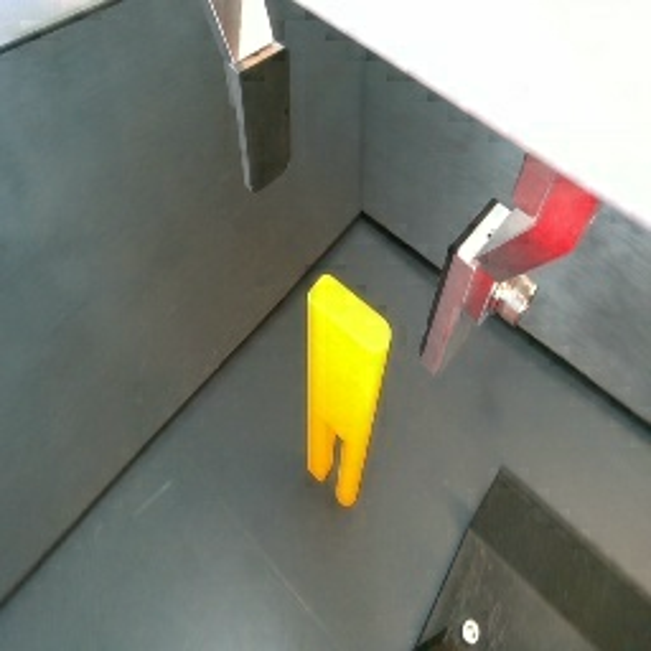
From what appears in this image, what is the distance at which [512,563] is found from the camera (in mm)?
264

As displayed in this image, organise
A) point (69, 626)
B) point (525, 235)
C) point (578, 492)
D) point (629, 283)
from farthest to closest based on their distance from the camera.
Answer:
point (629, 283) → point (578, 492) → point (69, 626) → point (525, 235)

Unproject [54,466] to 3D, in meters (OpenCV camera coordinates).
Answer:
(-0.176, 0.069, 0.263)

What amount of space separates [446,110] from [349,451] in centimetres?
27.9

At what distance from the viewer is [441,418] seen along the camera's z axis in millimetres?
322

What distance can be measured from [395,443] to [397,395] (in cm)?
3.3

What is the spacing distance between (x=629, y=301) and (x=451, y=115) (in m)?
0.194

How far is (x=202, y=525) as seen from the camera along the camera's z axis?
0.913 feet

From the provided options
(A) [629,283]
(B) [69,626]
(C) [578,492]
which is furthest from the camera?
(A) [629,283]

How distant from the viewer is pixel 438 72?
79 mm

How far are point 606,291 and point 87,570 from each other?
42.2cm

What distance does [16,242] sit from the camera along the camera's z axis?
0.818ft

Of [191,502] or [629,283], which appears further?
[629,283]

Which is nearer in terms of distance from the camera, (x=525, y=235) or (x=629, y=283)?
(x=525, y=235)

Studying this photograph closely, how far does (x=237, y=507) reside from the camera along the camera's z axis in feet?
0.935

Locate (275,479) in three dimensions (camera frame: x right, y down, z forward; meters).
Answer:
(-0.031, 0.084, 0.295)

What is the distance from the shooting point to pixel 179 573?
264mm

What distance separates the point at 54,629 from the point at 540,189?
1.030 ft

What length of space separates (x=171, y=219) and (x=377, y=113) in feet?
0.751

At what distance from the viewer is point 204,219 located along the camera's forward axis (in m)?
0.320

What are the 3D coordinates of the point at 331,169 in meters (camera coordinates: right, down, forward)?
(0.014, -0.118, 0.395)

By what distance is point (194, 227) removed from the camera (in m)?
0.315
